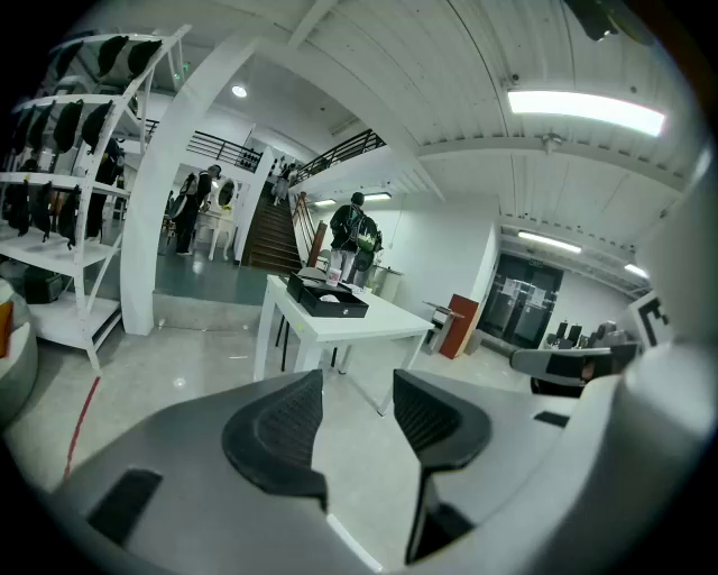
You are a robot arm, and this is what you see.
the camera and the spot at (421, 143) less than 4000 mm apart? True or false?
true
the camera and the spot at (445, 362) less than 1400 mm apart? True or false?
false
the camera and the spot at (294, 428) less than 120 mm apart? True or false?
true
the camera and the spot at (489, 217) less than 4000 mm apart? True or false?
true
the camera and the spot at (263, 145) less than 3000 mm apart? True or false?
false
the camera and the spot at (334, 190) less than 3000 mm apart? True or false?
false
